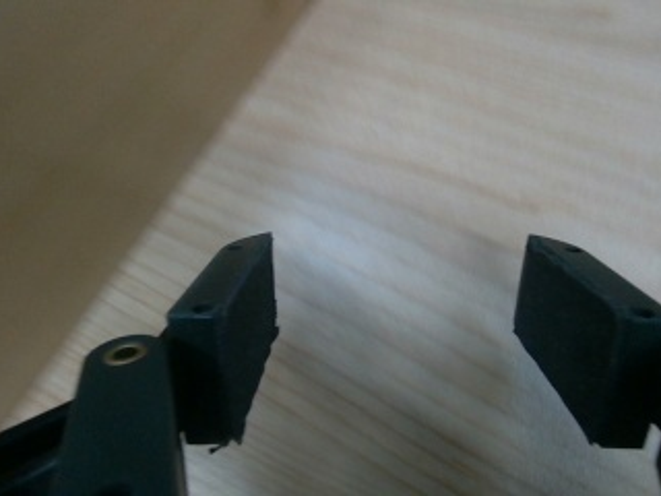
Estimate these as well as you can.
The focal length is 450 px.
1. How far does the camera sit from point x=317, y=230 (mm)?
About 129 millimeters.
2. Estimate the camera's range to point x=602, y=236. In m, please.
About 0.123 meters.
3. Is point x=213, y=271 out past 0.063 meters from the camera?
yes
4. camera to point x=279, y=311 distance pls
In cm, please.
Around 11.9 centimeters.
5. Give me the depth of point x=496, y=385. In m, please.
0.108 meters, roughly.
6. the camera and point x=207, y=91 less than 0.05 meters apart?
no
